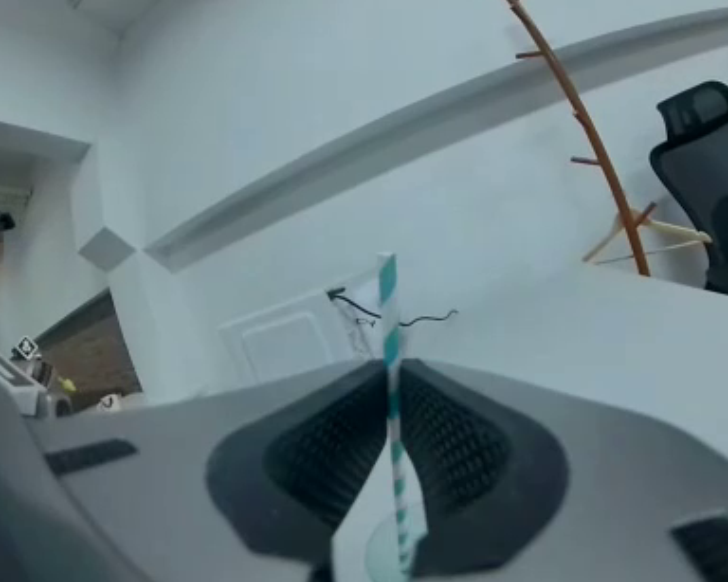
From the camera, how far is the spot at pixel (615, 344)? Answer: ~37.9 centimeters
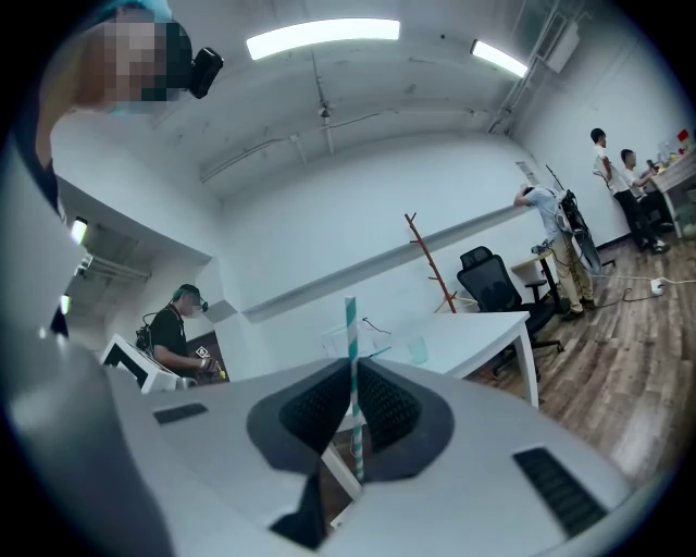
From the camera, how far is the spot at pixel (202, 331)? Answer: ~150.7 centimeters
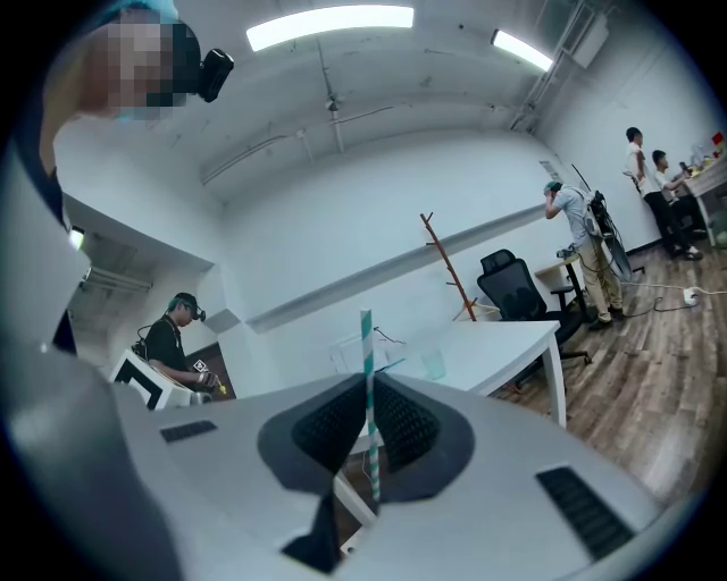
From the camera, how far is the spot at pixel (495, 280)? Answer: ~135.0 centimeters
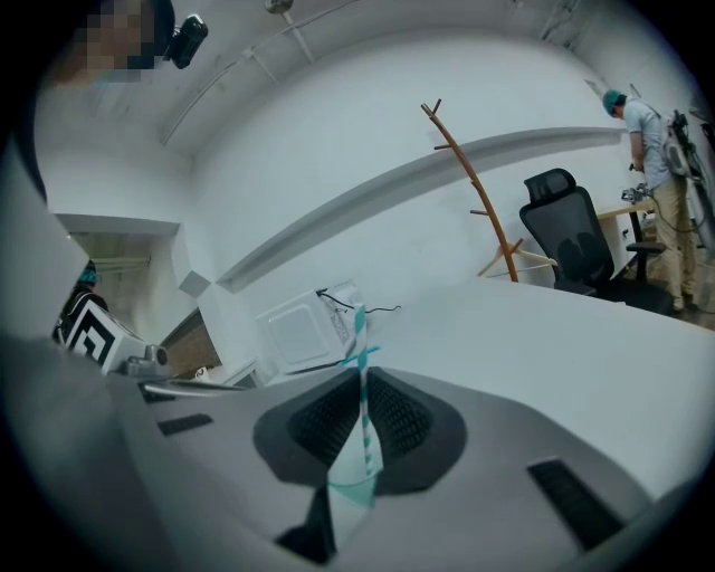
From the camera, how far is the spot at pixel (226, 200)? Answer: ~109.8 centimeters
